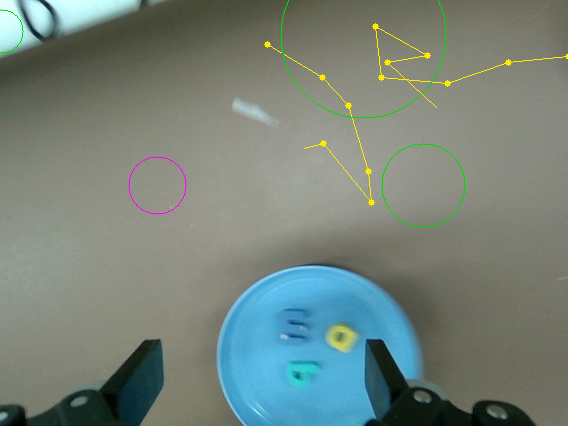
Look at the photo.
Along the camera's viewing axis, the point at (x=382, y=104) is 347 mm out.
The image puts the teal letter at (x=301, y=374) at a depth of 354 mm.
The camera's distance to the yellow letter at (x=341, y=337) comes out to 349 mm.
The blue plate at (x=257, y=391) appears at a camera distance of 360 mm.
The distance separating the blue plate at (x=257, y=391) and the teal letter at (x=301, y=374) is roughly 51 mm.
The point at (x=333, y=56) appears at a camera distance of 351 mm.
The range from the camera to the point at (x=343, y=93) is 351 mm.
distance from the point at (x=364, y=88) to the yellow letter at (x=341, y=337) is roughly 255 mm
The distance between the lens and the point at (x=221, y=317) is 374 mm.
